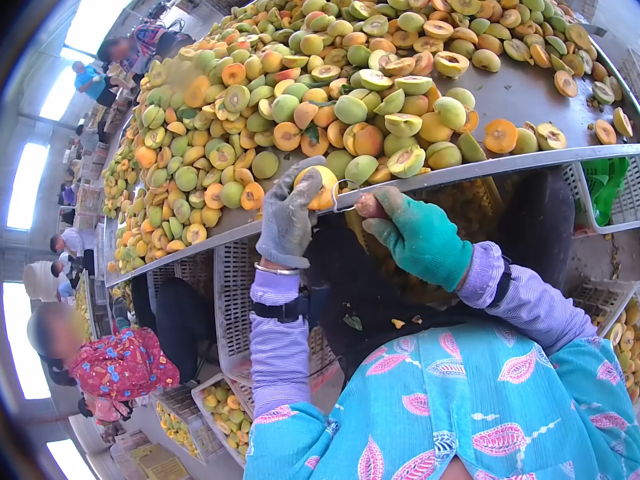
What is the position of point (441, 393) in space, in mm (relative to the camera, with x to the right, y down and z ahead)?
(110, 146, 177)

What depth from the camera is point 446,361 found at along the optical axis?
0.686 ft

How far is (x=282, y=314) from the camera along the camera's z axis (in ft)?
1.042

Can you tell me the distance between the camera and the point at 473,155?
29.9 cm

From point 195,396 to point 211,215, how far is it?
78.4 cm

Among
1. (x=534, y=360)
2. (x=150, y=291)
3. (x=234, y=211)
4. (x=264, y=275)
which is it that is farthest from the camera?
(x=150, y=291)

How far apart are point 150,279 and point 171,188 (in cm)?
61.6

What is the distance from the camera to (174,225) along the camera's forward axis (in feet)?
1.863

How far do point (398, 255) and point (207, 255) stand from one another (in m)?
0.943

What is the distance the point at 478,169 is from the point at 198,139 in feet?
2.055

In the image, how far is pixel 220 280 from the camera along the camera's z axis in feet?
2.423

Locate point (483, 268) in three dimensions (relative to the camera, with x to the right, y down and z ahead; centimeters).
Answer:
(16.9, 2.9, 21.3)

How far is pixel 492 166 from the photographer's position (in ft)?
0.922

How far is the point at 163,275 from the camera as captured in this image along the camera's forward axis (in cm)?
103.6

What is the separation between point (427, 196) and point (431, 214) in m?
0.364

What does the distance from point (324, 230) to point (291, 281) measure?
15.7 centimetres

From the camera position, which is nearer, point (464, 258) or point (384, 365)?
point (464, 258)

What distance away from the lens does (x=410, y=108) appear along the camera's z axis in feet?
1.122

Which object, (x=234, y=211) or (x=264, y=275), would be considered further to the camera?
(x=234, y=211)

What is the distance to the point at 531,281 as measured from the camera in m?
0.199

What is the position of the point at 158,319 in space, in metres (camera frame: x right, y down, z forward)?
(-0.615, 0.283, 0.736)

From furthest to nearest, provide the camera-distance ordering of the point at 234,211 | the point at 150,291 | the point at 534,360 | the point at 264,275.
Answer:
the point at 150,291 > the point at 234,211 > the point at 264,275 > the point at 534,360
